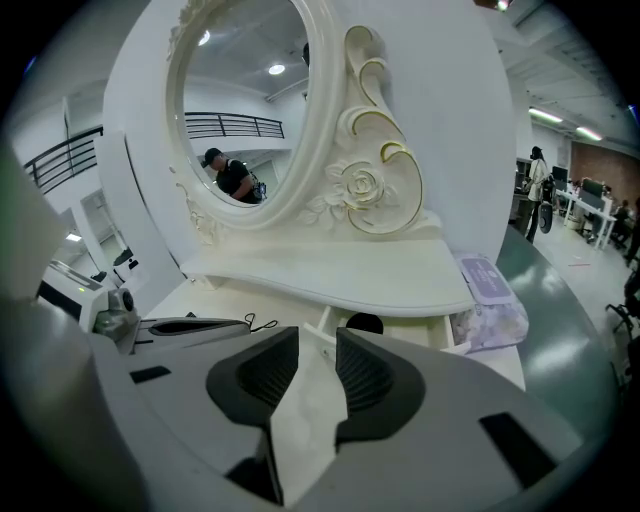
distance from camera to pixel (377,215) (cm) = 22.0
closer to viewer the small drawer located at (418,332) vs pixel (417,245) = small drawer located at (418,332)
est. distance the small drawer located at (418,332) to pixel (326,240) (cm) = 21.5
